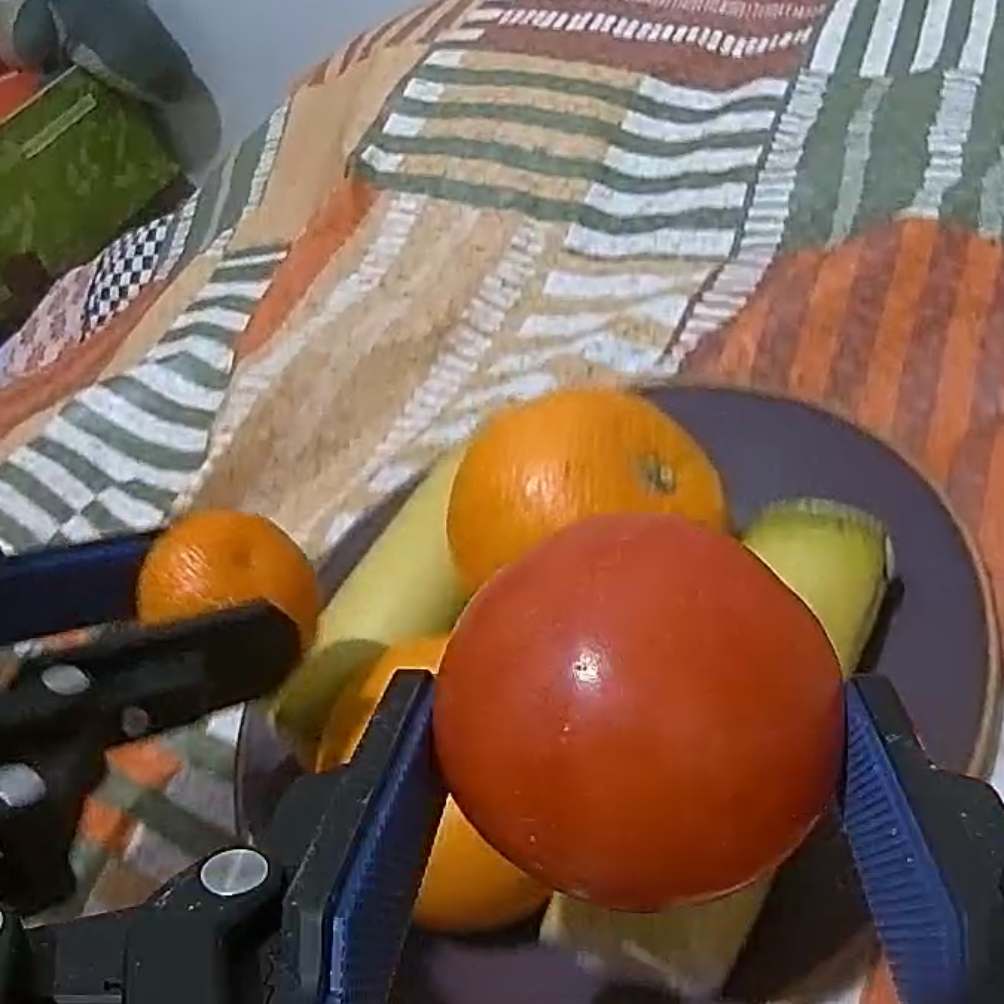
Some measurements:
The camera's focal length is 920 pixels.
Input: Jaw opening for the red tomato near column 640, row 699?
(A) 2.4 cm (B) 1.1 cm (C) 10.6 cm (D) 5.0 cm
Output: D
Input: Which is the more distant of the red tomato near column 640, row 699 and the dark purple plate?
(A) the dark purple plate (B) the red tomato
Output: A
